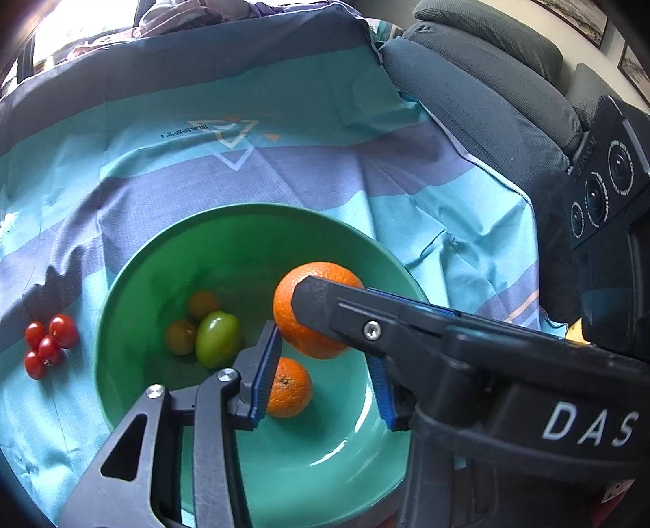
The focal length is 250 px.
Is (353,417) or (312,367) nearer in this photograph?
(353,417)

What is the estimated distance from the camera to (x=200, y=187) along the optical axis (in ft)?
0.88

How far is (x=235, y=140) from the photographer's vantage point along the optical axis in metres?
0.35

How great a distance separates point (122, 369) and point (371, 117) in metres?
0.57

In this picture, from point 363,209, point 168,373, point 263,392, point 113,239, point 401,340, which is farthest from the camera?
point 363,209

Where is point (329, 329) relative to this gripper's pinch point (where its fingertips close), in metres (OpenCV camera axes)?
(0.001, -0.014, -0.052)

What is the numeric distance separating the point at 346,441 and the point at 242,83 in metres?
0.59

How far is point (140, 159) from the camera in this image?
254mm

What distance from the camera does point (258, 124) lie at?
0.41 metres

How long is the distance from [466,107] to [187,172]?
2.036 ft

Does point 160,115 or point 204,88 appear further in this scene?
point 204,88

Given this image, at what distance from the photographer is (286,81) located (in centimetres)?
41.5

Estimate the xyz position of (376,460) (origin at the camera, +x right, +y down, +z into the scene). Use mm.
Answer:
(32, 121, 118)

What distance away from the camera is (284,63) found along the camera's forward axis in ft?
1.30

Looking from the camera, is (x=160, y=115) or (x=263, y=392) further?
(x=160, y=115)

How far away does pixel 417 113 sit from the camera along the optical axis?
475 mm

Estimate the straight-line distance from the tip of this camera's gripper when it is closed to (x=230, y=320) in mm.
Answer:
73

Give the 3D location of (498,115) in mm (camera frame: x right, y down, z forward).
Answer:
(433, -377, 425)

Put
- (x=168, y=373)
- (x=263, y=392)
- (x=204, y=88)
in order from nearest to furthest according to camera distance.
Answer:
(x=263, y=392), (x=168, y=373), (x=204, y=88)

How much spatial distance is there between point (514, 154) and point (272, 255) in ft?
1.91

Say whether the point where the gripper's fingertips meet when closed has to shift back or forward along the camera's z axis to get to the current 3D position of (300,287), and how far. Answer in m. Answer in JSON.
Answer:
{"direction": "back", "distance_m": 0.041}

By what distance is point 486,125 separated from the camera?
435 millimetres

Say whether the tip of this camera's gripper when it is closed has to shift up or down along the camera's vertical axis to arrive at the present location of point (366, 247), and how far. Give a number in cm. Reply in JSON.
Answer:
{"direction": "up", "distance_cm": 4.8}

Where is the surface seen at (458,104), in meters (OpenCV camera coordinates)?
(0.328, -0.401, 0.458)

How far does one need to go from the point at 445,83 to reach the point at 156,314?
0.75m

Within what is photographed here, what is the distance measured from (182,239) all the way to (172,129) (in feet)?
1.08

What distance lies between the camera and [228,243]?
0.18 metres
